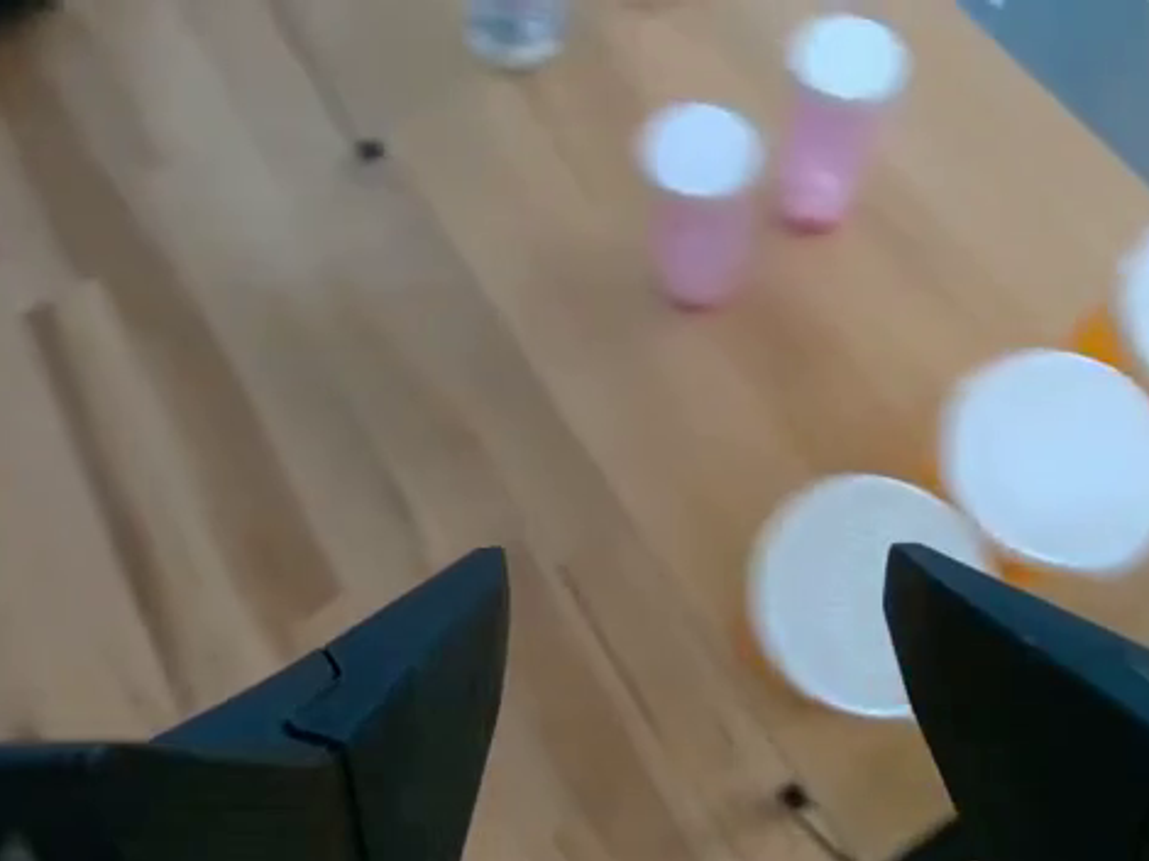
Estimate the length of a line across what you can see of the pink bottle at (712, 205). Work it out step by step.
Real size ~ 2.4 cm
Endpoints: (653, 205), (751, 205)
Apparent size = 751 - 653 = 98 px
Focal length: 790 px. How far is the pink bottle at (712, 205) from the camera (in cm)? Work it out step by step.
Depth = focal length * real size / apparent size = 790 * 2.4 / 98 = 19.3 cm
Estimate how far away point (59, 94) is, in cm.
46.9
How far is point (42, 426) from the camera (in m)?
0.399
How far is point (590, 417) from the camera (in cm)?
23.2
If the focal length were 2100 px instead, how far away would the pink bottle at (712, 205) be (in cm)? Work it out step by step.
Depth = focal length * real size / apparent size = 2100 * 2.4 / 98 = 51.4 cm
